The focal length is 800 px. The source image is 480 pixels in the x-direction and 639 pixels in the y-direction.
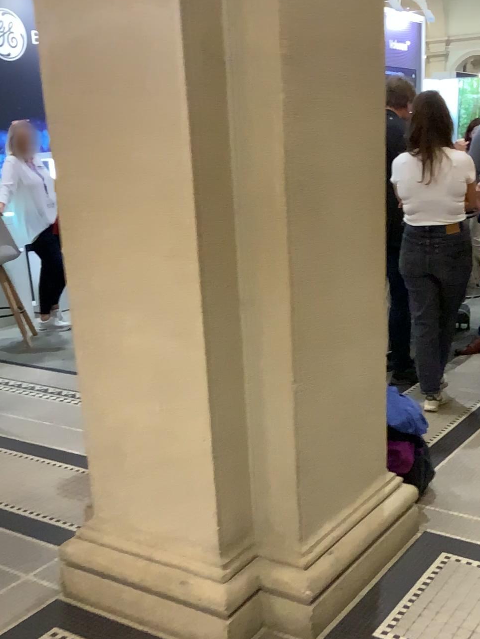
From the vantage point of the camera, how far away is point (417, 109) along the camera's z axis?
407 centimetres

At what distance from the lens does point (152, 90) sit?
2.21 metres

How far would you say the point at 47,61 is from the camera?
7.83 feet

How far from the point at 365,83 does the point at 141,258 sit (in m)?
0.92

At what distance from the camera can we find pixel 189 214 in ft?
7.23

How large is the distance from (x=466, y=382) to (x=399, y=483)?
1.97 metres

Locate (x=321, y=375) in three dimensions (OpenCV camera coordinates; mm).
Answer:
(256, 176, 2508)

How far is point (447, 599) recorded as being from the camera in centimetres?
254

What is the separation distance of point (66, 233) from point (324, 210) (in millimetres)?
796

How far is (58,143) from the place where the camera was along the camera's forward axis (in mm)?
2432

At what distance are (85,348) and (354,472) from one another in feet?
3.34

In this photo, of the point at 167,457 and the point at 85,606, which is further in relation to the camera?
the point at 85,606

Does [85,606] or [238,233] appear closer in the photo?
[238,233]

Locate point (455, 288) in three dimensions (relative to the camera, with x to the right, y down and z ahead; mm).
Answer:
(1180, -168, 4324)

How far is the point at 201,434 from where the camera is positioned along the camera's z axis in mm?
2346

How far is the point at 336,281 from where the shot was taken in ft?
8.34

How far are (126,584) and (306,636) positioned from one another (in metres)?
0.61

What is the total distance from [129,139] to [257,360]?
2.40 ft

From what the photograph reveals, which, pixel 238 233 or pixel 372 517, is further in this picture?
pixel 372 517

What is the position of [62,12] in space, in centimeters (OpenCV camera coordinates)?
(-49, -86, 233)

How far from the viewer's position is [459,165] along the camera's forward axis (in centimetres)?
408
